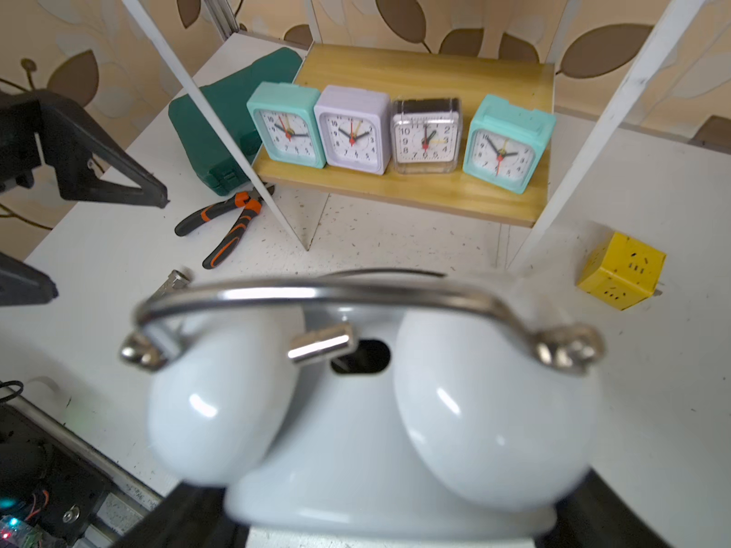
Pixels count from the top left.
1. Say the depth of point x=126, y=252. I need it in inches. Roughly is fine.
20in
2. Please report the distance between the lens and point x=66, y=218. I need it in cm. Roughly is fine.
55cm
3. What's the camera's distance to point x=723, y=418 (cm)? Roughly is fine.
32cm
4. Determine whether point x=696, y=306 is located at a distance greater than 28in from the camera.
No
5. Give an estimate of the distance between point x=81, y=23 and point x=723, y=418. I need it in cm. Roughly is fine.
104cm
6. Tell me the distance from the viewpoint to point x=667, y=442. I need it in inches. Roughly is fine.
12in
